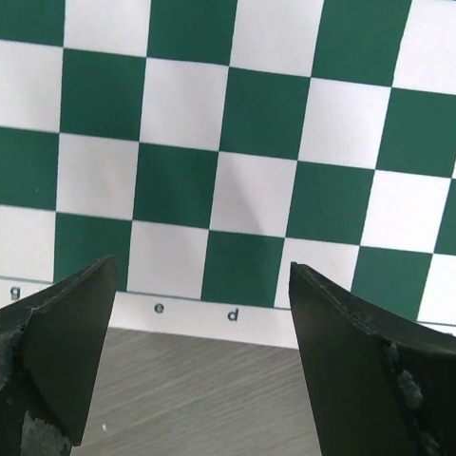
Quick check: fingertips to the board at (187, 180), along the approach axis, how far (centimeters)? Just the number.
4.8

